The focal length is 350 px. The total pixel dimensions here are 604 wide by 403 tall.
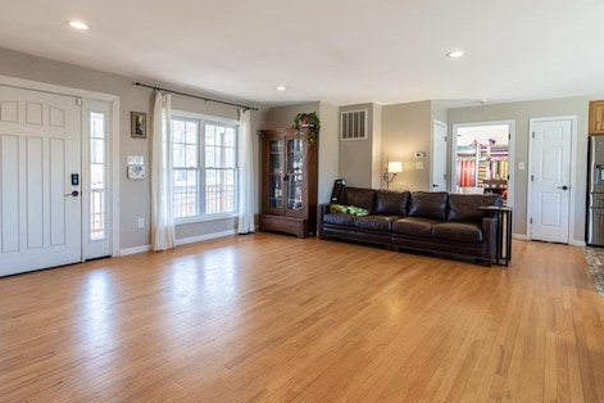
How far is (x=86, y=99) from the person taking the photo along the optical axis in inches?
165

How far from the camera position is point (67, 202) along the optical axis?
4.16m

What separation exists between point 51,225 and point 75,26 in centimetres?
233

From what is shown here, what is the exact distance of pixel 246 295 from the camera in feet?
10.7

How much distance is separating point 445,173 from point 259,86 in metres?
3.92

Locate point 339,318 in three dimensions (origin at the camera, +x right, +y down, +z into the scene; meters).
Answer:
(0.29, 0.91, 2.78)

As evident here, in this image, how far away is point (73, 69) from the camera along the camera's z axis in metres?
4.03

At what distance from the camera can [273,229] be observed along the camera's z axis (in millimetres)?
6360

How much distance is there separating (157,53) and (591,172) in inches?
249

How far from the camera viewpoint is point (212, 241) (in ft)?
18.4

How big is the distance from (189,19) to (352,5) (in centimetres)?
131

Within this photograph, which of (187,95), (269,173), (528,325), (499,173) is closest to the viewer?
(528,325)

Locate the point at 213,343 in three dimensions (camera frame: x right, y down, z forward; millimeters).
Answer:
(-591, 939, 2392)

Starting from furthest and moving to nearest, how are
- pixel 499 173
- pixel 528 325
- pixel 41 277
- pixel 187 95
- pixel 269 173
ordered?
pixel 499 173
pixel 269 173
pixel 187 95
pixel 41 277
pixel 528 325

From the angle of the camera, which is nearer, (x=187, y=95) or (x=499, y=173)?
(x=187, y=95)

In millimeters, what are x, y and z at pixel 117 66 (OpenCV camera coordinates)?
(-2192, -1618, 4035)

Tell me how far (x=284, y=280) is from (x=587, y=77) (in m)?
4.50

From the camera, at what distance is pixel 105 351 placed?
2292 millimetres

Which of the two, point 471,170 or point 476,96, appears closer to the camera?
point 476,96

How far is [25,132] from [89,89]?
0.85 meters

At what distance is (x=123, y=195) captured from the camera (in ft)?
15.3

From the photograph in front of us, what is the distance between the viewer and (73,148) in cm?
414
